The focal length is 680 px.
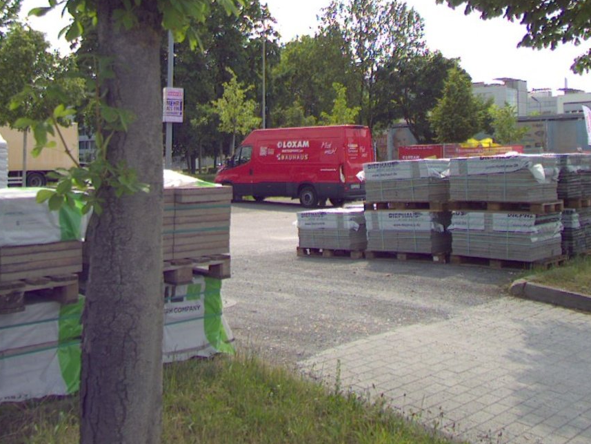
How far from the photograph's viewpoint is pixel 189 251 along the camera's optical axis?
38.3 ft

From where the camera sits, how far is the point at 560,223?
9.43 m

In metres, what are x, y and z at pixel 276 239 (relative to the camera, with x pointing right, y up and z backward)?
(-0.40, -0.32, -13.57)

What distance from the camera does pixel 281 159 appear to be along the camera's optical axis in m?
23.4

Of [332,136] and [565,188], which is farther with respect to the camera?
[332,136]

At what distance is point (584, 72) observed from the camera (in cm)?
1020

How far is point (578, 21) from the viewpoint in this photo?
9.03 m

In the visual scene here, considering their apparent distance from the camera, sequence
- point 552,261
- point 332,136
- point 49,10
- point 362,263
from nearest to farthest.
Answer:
point 49,10, point 552,261, point 362,263, point 332,136

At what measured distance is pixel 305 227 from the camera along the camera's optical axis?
36.4 ft

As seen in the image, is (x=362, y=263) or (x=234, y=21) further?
(x=234, y=21)

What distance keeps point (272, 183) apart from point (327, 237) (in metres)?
12.9

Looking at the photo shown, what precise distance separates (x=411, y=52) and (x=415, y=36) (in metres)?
8.17

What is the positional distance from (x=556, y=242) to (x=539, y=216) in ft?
1.20

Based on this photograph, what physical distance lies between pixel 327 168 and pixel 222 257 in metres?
11.9

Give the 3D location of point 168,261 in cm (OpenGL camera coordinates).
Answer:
(-193, -58, -1033)

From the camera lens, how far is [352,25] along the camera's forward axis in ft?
251

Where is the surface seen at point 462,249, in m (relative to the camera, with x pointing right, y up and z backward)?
(2.12, -0.32, -9.53)

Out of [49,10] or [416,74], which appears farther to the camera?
[416,74]

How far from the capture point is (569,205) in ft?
32.7

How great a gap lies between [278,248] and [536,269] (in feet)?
14.6

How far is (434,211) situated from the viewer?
9.81 metres

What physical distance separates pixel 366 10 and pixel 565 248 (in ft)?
207

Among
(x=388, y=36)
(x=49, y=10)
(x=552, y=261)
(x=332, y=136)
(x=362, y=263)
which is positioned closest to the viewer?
(x=49, y=10)
